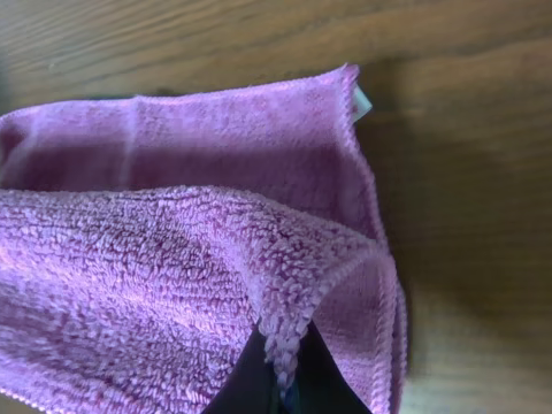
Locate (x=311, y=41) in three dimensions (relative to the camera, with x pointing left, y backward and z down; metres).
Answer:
(-0.016, -0.173, -0.077)

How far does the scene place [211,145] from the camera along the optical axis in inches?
7.29

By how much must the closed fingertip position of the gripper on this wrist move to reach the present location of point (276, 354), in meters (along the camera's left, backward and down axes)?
(0.001, 0.025, -0.007)

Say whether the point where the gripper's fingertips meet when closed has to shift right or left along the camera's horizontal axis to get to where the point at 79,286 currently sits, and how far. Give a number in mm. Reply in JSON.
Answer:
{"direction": "left", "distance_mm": 87}

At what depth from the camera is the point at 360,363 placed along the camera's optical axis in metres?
0.13

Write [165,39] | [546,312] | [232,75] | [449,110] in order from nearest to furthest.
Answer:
[546,312]
[449,110]
[232,75]
[165,39]

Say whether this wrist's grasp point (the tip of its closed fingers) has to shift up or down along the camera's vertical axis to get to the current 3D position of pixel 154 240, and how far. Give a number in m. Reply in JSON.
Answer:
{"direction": "up", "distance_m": 0.021}

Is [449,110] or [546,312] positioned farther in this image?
[449,110]

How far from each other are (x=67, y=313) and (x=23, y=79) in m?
0.20

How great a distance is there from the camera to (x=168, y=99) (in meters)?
0.20

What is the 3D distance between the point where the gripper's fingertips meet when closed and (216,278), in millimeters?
49

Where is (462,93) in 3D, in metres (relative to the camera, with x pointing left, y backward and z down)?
(-0.072, -0.141, -0.043)

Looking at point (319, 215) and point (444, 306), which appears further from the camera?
point (319, 215)

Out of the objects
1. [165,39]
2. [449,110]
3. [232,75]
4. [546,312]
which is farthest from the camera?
[165,39]

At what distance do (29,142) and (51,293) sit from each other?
0.13 m

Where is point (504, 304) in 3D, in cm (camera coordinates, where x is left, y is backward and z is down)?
(-7.8, -12.6, 3.3)

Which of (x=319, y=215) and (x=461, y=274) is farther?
(x=319, y=215)

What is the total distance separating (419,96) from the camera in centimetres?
14.8

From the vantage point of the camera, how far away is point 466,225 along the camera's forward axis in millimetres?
134

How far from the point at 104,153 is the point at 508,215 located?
206 millimetres

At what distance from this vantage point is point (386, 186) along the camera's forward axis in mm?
149

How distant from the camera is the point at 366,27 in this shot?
0.531ft

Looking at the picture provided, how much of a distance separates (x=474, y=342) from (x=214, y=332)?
0.09m

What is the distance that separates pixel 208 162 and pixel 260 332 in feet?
0.39

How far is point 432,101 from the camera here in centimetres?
14.5

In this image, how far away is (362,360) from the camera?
129 millimetres

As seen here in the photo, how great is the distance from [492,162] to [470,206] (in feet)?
0.06
